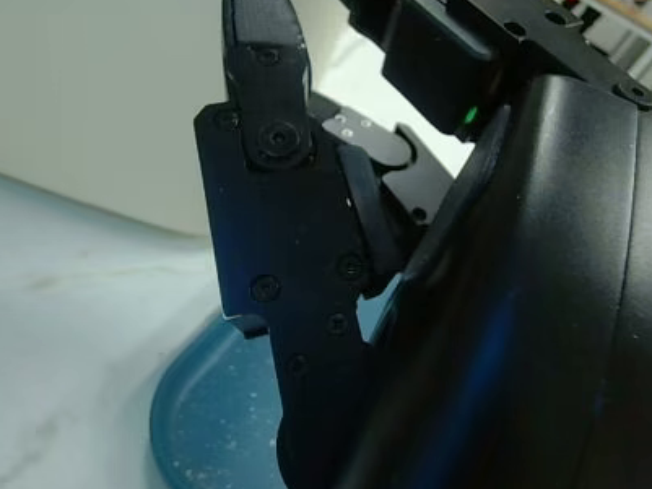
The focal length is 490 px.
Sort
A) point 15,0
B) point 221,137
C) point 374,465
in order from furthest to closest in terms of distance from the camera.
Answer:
point 15,0, point 221,137, point 374,465

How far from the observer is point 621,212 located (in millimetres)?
58

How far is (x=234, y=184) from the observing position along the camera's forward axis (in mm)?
79

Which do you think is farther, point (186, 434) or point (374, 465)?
point (186, 434)

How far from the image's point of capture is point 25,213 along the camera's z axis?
0.766ft

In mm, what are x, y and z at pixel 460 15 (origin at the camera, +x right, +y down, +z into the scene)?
(25, -43, 86)

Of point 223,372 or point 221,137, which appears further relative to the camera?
point 223,372

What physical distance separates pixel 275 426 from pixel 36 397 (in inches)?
3.33

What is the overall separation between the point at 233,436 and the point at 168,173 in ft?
0.368

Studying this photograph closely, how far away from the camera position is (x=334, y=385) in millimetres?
73

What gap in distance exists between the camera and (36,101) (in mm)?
207

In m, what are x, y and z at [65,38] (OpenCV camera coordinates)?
(-0.097, -0.078, 0.189)

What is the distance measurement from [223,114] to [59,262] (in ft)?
0.572

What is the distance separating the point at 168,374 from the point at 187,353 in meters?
0.011

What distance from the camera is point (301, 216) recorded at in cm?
7.8

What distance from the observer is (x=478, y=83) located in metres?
0.084

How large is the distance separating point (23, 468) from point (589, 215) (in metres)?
0.189

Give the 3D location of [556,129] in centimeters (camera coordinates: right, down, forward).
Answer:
(3.2, -1.6, 6.3)

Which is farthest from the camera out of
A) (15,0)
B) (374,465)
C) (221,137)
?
(15,0)

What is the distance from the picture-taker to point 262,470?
196 mm

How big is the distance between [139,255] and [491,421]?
0.702ft

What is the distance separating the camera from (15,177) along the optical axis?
9.35 inches
